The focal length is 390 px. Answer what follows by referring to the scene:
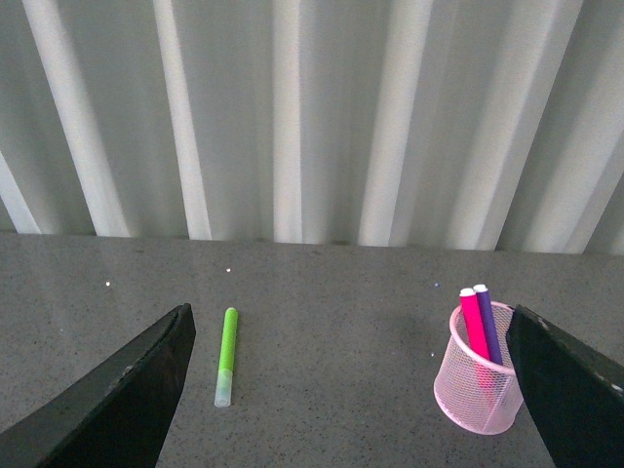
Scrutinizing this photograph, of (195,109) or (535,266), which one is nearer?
(195,109)

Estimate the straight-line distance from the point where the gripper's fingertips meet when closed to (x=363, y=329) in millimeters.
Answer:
407

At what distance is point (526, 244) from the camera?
0.701 meters

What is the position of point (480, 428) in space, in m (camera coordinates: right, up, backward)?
(0.164, -0.185, -0.377)

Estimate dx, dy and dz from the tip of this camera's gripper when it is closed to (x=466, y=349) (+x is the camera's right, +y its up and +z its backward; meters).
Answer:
(0.127, -0.075, -0.239)

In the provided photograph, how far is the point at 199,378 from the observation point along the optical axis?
1.362 ft

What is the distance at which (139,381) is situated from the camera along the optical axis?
0.239 ft

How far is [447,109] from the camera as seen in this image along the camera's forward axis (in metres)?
0.578

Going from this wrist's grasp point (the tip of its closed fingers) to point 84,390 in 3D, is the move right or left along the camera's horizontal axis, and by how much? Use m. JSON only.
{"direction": "left", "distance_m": 0.048}

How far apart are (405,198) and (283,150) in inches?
8.13

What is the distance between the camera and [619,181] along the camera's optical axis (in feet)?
2.031

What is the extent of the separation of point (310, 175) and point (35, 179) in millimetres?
435

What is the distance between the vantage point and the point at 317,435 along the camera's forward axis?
367 millimetres

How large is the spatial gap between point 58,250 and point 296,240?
14.92 inches

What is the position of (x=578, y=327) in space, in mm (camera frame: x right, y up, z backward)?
(357, -118, -516)

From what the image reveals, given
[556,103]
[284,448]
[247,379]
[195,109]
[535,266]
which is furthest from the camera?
[535,266]

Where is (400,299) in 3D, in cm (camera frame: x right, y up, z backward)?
(12.4, -8.5, -54.7)

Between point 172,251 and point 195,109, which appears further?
point 172,251

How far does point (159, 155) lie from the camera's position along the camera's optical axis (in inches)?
24.42

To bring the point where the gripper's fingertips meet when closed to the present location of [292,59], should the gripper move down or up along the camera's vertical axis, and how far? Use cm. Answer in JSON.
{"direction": "up", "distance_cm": 25.1}

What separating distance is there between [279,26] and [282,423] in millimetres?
460

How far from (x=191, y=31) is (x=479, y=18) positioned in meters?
0.372

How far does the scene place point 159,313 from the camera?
49.8cm

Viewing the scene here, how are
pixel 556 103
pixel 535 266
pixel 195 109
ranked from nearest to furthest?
pixel 195 109
pixel 556 103
pixel 535 266

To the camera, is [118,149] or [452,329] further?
[118,149]

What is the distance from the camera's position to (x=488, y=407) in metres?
0.357

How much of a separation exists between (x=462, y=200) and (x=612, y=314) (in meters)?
0.263
